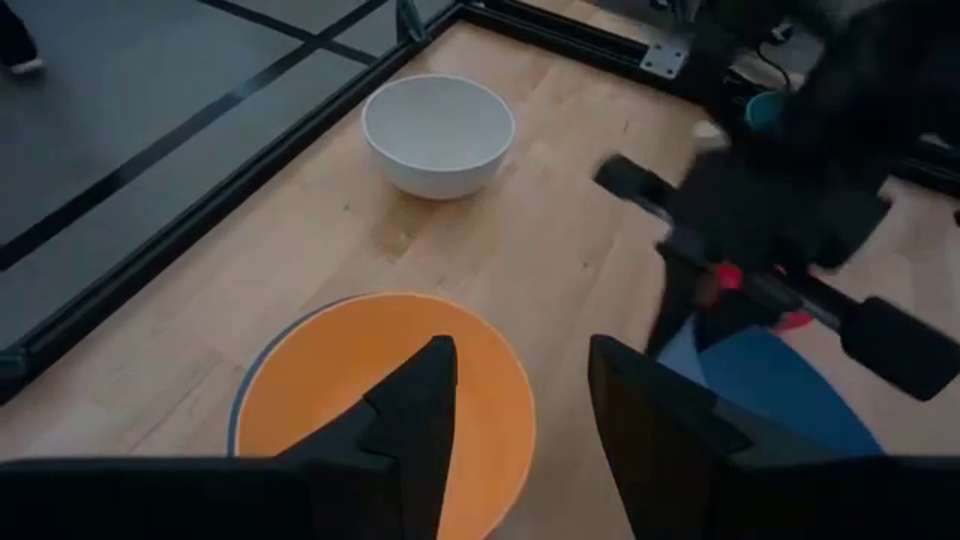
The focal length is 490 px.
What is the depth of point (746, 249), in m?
0.227
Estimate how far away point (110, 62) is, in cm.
179.1
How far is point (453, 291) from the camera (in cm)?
44.1
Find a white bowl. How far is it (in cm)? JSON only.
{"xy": [438, 122], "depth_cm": 53.4}
